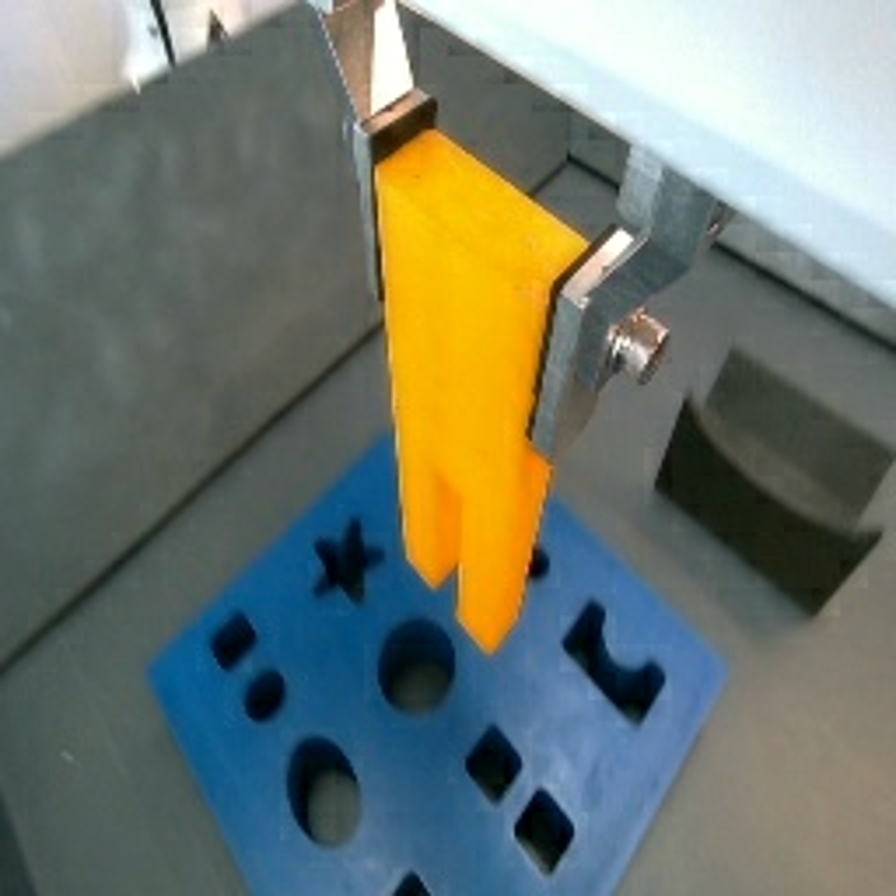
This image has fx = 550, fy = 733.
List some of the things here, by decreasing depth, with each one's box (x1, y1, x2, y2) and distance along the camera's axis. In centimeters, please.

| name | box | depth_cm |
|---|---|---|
| dark gray curved block | [658, 350, 892, 612] | 40.5 |
| blue board with holes | [150, 441, 724, 896] | 28.8 |

